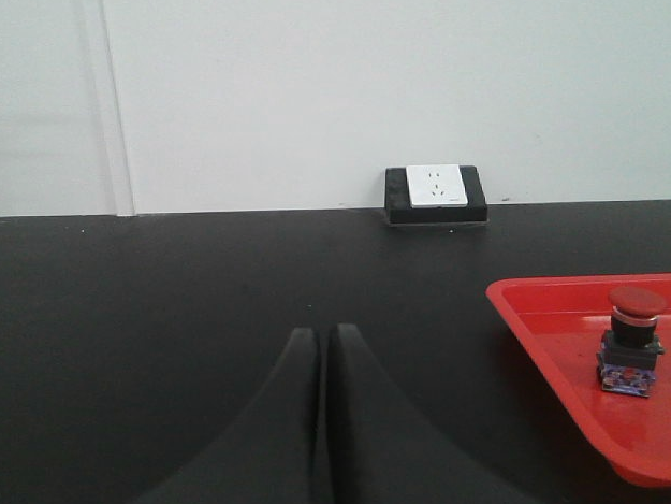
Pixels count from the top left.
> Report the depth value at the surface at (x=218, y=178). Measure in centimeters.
86.5 centimeters
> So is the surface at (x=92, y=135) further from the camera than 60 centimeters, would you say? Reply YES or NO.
YES
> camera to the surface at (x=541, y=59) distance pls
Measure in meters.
0.808 meters
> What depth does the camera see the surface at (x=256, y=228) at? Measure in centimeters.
80.5 centimeters
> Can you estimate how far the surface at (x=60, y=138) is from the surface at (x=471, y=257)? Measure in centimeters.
65.4 centimeters
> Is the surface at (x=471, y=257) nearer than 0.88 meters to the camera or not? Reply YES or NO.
YES
